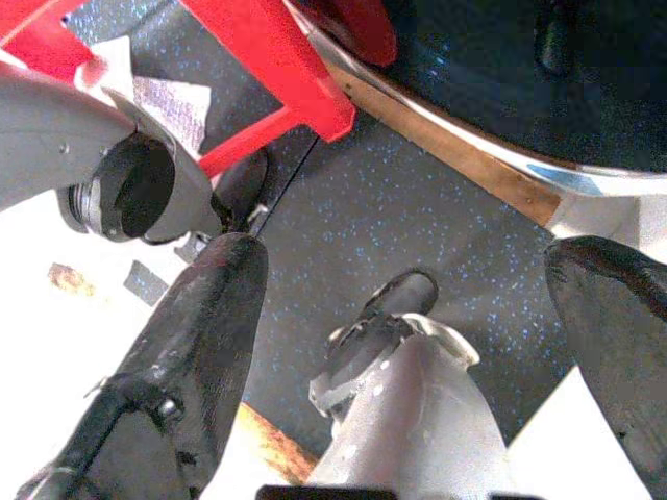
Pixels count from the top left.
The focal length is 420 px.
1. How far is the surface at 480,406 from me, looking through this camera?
196 mm
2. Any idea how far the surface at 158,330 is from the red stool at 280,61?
389 mm
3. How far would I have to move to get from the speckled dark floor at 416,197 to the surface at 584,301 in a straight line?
531 mm
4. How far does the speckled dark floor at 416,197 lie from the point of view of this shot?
607 mm
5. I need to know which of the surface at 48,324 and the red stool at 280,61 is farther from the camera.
the surface at 48,324
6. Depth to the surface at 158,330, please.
63 mm
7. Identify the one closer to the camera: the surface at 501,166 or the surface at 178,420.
the surface at 178,420
